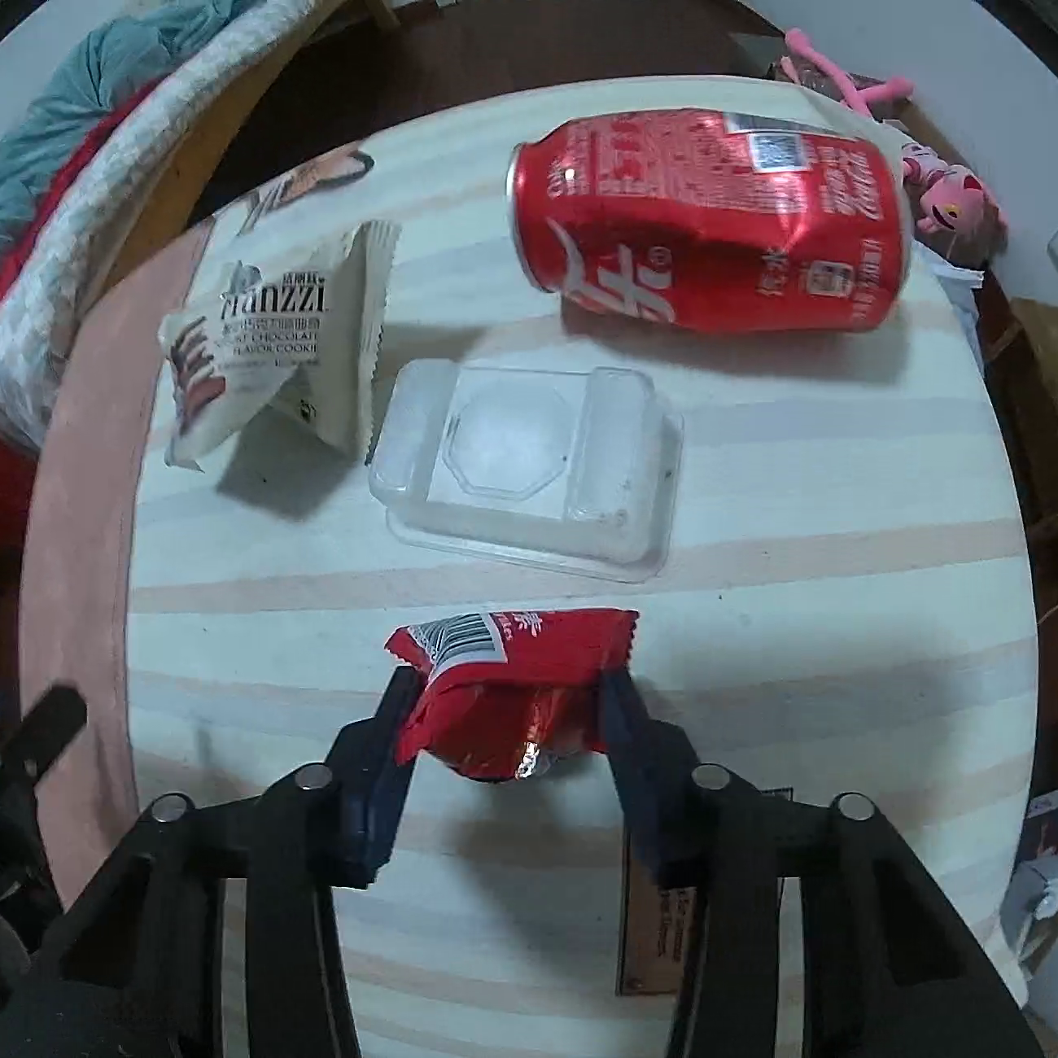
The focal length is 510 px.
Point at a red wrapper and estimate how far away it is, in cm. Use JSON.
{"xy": [507, 699], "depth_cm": 10.7}
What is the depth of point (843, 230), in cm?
8.6
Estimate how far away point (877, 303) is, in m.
0.098
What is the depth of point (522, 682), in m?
0.106
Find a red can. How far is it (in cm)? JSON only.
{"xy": [715, 222], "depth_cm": 9.6}
